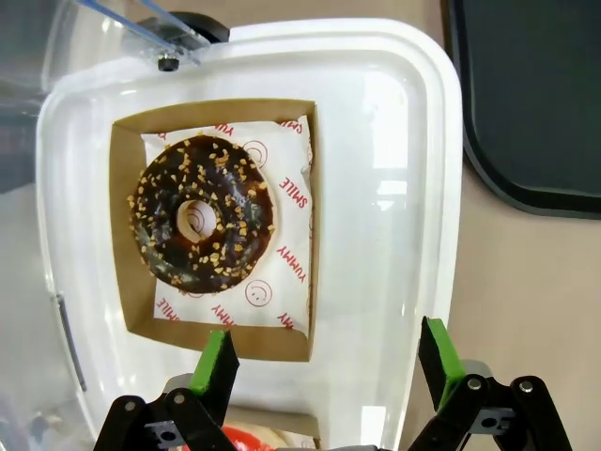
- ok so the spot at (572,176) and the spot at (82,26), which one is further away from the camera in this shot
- the spot at (82,26)
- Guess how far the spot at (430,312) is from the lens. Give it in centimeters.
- approximately 17.9 cm
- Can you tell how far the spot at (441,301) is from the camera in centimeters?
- approximately 17.7 cm
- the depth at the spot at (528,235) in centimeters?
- approximately 18.6 cm
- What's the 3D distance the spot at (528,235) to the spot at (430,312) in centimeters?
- approximately 8.6 cm
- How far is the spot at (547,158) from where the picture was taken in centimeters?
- approximately 17.5 cm
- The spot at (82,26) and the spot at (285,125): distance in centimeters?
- approximately 22.0 cm
